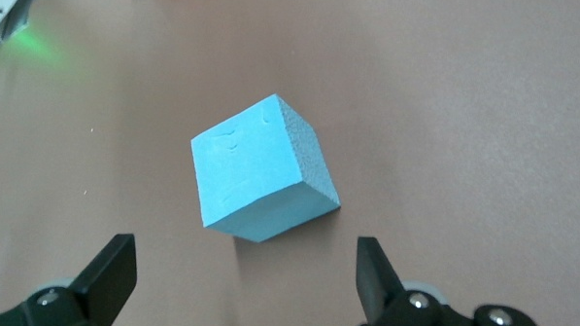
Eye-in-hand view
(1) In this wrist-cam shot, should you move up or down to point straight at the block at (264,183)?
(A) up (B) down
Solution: (A) up
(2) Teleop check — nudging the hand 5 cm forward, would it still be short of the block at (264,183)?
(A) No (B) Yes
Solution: (A) No
